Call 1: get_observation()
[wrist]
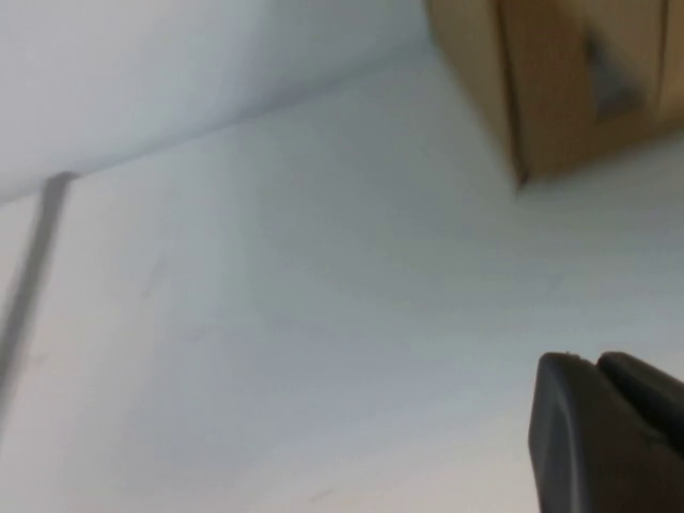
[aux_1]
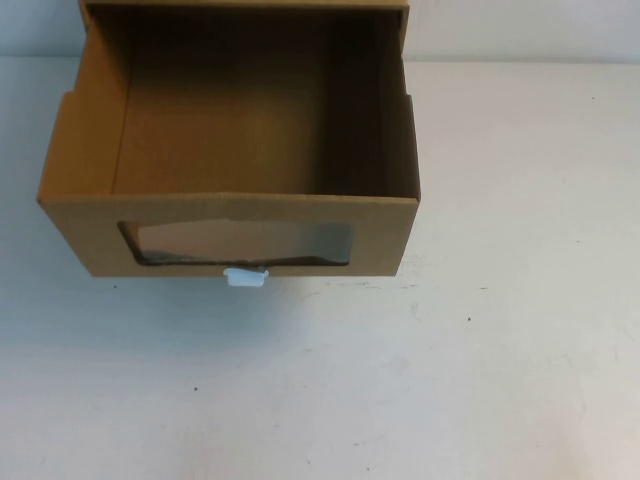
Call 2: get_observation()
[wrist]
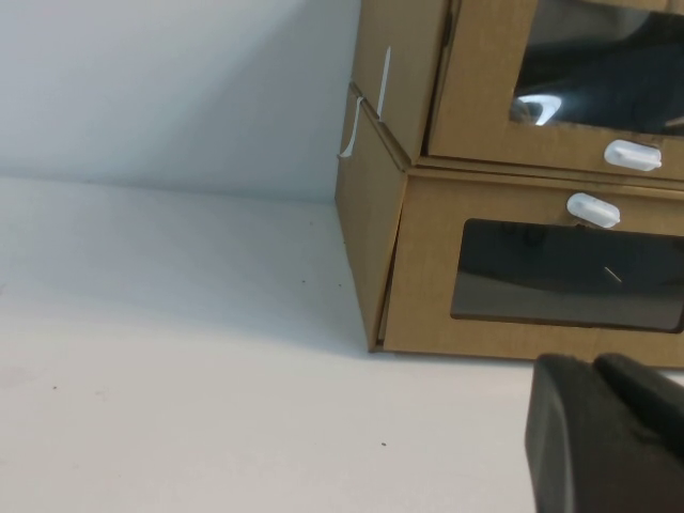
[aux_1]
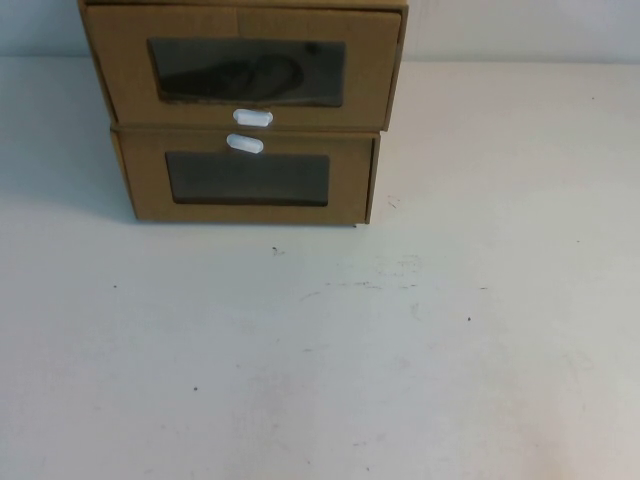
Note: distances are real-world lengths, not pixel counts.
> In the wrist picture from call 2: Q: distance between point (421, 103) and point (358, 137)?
8.6 in.
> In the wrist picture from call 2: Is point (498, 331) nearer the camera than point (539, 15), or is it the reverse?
Point (539, 15).
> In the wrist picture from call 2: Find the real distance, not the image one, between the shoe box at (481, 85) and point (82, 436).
12.2 in.
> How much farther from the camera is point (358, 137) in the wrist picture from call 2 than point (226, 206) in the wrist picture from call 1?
5.5 in.
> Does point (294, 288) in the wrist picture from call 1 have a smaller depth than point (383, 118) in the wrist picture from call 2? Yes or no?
Yes.
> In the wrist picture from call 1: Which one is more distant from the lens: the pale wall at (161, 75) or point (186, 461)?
The pale wall at (161, 75).
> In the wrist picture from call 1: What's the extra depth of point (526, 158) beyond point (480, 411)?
3.0 in.
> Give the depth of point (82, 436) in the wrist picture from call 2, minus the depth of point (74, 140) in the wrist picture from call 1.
-7.2 in.
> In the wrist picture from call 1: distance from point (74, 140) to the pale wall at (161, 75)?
3.9 in.
